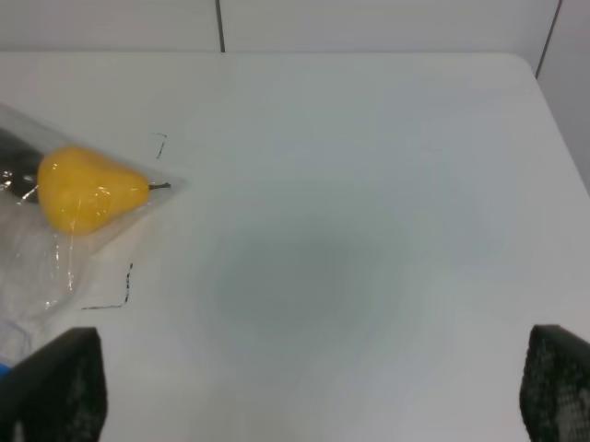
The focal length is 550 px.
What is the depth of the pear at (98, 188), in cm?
48.3
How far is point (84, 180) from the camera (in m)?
0.466
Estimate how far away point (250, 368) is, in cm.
41.0
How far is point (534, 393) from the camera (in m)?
0.115
